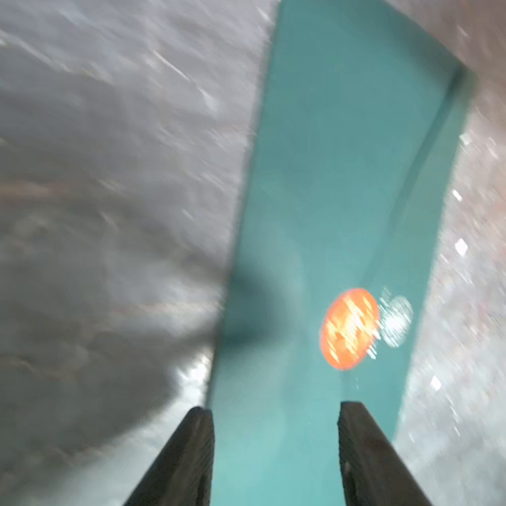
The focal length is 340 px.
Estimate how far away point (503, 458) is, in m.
0.265
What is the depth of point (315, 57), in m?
0.113
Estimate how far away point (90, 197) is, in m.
0.083
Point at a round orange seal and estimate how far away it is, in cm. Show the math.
Position in the image: (350, 327)
Edges: (329, 363), (370, 293)
Apparent size = √((370 - 329)² + (363 - 293)²) = 81 px
Real size ≈ 3.2 cm
Distance from the camera = focal length × real size / apparent size = 340 × 3.2 / 81 = 13.4 cm
